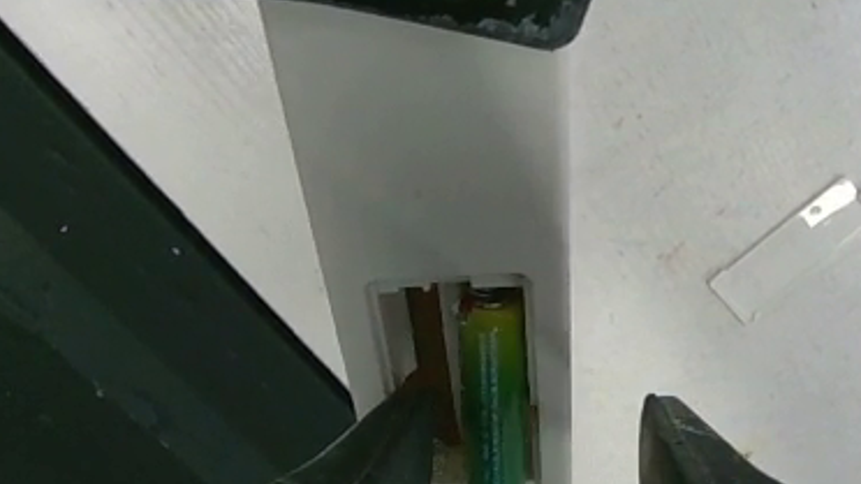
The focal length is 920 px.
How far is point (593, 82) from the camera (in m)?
0.29
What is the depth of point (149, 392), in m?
0.32
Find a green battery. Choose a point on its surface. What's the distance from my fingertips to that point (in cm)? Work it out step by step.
Where the fingertips would meet: pixel (530, 406), depth ≈ 14.9 cm
Green battery: pixel (494, 323), depth ≈ 13.5 cm
Forward = object depth − fingertip depth = 13.5 − 14.9 = -1.4 cm
Right of the fingertips ≈ -0.5 cm
Down from the fingertips ≈ -1.4 cm
Straight-line distance = √(forward² + right² + down²) = √((-1.4)² + (-0.5)² + (-1.4)²) = 2.0 cm
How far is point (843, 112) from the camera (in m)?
0.31
